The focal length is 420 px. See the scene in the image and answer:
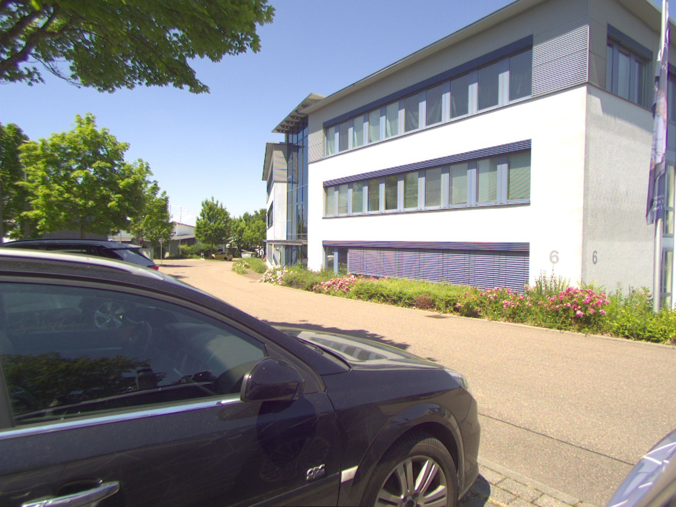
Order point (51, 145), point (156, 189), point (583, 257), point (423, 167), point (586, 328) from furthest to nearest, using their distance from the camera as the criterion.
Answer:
point (156, 189) > point (51, 145) > point (423, 167) > point (583, 257) > point (586, 328)

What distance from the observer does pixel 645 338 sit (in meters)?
8.06

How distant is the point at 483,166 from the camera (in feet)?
50.4

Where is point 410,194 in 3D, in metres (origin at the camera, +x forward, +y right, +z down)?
(18.37, 3.12, -2.48)

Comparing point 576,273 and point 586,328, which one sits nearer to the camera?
point 586,328

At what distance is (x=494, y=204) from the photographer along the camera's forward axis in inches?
581

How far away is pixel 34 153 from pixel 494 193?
74.7 feet

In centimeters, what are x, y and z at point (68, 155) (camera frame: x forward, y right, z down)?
(2122, -1406, -490)

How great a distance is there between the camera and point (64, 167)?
21.4m

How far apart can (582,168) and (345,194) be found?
11.9m

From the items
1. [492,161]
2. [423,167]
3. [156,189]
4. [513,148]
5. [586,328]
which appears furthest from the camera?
[156,189]

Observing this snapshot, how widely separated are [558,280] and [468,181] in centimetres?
470

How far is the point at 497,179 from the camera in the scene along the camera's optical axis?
1495 centimetres

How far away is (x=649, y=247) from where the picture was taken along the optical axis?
14880 mm

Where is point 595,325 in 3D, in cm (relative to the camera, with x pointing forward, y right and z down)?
(897, 535, 144)

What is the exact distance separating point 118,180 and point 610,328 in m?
22.7

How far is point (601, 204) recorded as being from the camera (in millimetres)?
12862

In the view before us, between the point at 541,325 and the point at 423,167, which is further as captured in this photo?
the point at 423,167

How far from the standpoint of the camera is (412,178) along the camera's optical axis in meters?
18.2

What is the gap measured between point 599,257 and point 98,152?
77.8ft

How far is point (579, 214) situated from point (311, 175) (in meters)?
15.2

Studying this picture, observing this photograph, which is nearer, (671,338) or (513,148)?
(671,338)

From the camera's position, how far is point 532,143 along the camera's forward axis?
13606 mm
